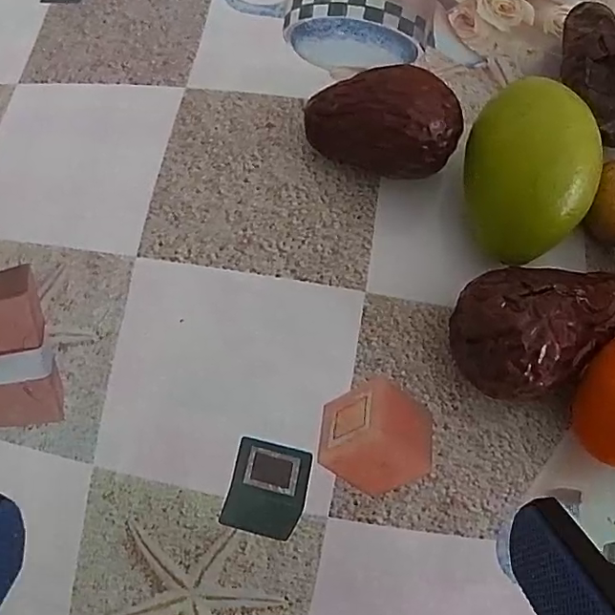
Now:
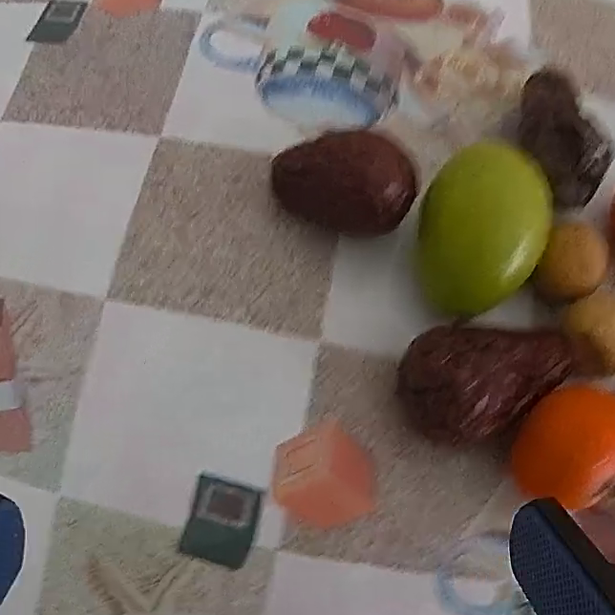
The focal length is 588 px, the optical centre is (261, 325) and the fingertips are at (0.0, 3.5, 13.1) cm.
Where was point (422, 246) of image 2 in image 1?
[469, 188]
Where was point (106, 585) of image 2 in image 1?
[145, 561]
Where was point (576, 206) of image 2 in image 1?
out of view
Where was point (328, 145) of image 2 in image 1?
[365, 84]
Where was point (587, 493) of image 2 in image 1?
out of view
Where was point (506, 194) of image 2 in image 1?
[556, 131]
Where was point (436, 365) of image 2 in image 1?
[491, 313]
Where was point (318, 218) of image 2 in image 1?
[357, 162]
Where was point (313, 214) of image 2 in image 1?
[352, 158]
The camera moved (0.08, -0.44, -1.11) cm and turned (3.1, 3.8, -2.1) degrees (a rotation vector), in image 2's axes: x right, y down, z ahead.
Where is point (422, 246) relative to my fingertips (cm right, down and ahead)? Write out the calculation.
In image 1: (469, 188)
Lens distortion: too large to triangulate
Estimated depth ≈ 16.4 cm
Right of the camera = (x - centre x) · depth / focal length = (422 - 261) · 16.4 / 588 = 4.5 cm
Down from the camera = (y - centre y) · depth / focal length = (246 - 325) · 16.4 / 588 = -2.2 cm
From the fingertips = (right, down, depth) - fingertips = (4.5, -2.2, 16.4) - (0.0, 3.5, 13.1) = (4.5, -5.7, 3.3) cm
If I closed now, would that point be between the fingertips? no
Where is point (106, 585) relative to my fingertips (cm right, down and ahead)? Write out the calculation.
In image 1: (145, 561)
Lens distortion: too large to triangulate
Estimated depth ≈ 15.8 cm
Right of the camera ≈ -4.6 cm
Down from the camera ≈ 7.7 cm
From the fingertips = (right, down, depth) - fingertips = (-4.6, 7.7, 15.8) - (0.0, 3.5, 13.1) = (-4.6, 4.2, 2.7) cm
If I closed now, would that point be between the fingertips? no
